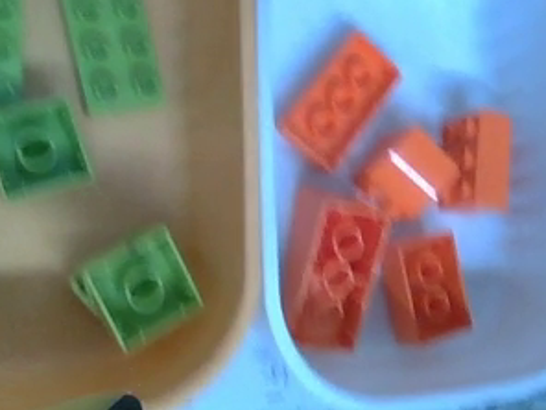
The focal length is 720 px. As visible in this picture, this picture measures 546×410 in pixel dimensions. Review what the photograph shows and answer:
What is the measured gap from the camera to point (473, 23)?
0.379m

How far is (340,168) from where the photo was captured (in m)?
0.341

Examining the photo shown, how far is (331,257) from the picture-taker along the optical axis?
31.1 cm

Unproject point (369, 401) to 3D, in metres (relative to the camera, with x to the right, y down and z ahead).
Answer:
(0.036, 0.072, 0.267)

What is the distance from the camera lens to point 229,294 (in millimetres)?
264

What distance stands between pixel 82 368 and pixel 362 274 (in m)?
0.117

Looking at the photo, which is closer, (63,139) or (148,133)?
(63,139)

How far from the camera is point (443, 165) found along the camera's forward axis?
1.074ft

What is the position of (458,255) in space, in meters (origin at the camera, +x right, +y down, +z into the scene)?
(0.095, 0.026, 0.360)

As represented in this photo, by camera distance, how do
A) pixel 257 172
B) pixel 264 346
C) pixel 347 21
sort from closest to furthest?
pixel 257 172 → pixel 264 346 → pixel 347 21

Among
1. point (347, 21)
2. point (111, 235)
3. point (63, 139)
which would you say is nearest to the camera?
point (63, 139)

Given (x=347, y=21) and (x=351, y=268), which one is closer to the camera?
(x=351, y=268)

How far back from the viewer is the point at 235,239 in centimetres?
26.5

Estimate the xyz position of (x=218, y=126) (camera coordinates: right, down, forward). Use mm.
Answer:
(-20, -31, 285)

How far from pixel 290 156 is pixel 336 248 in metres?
0.053

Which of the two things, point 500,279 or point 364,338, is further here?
point 500,279

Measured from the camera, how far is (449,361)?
0.319 meters

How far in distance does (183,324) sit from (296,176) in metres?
0.092

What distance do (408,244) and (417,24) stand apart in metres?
0.121

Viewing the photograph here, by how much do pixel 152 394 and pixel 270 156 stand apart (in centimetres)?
8.9

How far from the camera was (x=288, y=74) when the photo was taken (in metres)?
0.337

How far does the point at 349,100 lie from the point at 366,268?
0.080 meters

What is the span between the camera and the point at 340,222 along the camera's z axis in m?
0.308
